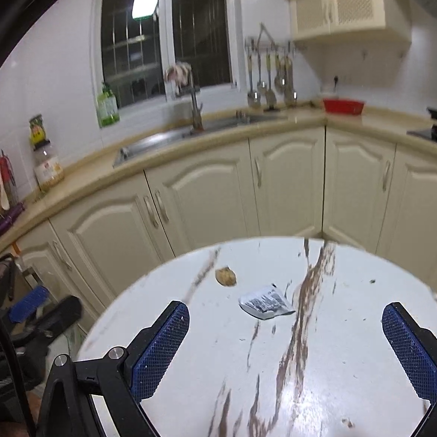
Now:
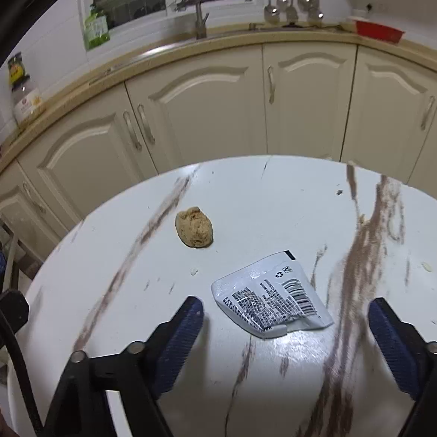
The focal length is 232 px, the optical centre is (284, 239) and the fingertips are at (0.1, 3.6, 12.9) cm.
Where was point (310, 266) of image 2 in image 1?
[284, 289]
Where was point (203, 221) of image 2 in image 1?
[231, 272]
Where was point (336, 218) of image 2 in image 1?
[296, 267]
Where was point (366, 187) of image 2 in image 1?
[314, 250]
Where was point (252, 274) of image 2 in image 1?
[257, 293]
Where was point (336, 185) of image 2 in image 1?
[297, 251]
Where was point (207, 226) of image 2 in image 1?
[233, 275]
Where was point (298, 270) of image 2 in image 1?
[278, 290]
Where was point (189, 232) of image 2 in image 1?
[225, 277]
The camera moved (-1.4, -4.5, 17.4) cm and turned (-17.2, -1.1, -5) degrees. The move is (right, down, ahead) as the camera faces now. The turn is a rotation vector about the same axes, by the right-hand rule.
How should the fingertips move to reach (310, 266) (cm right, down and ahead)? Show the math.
Match in image 1: (284, 289)
Lens distortion: small
Without the rotation = (284, 289) rotated by (17.2, 1.1, 5) degrees = (287, 219)
Shift in y = 219 - 266 = -47 px
Pixels from centre = 219 - 239 = -20 px
Depth = (focal length · move down - pixels from centre · move ahead) / shift = (232 · (-4.5) - (-20) · 17.4) / (-47) = (-1044 - (-348)) / (-47) = -696 / (-47) = 14.8 cm
Right of the camera = (x - centre x) · depth / focal length = (310 - 284) · 14.8 / 232 = 1.7 cm
Down from the camera = (y - centre y) · depth / focal length = (266 - 239) · 14.8 / 232 = 1.7 cm
Offset = (right, down, depth) - fingertips = (1.7, 1.7, 14.8) - (0.1, 3.6, 12.9) = (1.6, -1.9, 1.9) cm
Between the fingers? no
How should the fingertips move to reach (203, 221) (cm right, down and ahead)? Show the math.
Match in image 1: (231, 272)
Lens distortion: small
Without the rotation = (231, 272) rotated by (17.2, 1.1, 5) degrees = (236, 197)
Shift in x = 236 - 203 = 33 px
Pixels from centre = 236 - 284 = -48 px
Depth = (focal length · move right - pixels from centre · move ahead) / shift = (232 · (-1.4) - (-48) · 17.4) / 33 = (-324.8 - (-835.2)) / 33 = 510.4 / 33 = 15.5 cm
Right of the camera ≈ -5.7 cm
Down from the camera ≈ -1.3 cm
Offset = (right, down, depth) - fingertips = (-5.7, -1.3, 15.5) - (0.1, 3.6, 12.9) = (-5.8, -4.9, 2.6) cm
Between the fingers? no
